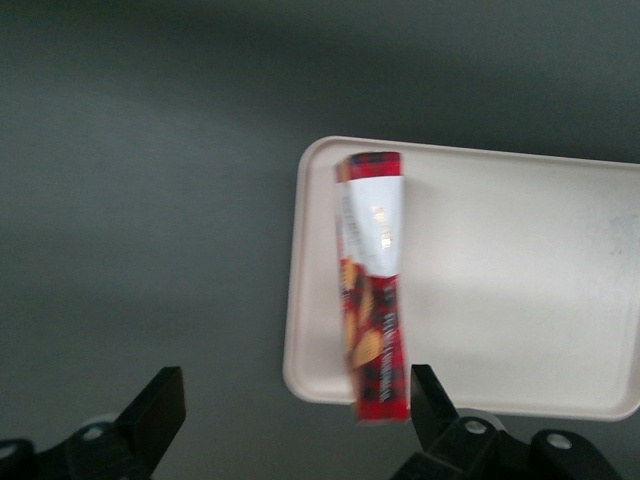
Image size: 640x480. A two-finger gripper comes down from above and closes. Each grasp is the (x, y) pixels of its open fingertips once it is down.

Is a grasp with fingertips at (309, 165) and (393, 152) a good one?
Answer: No

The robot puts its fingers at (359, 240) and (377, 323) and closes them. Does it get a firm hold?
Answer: No

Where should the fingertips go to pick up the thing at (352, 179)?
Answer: [[333, 282], [404, 280]]

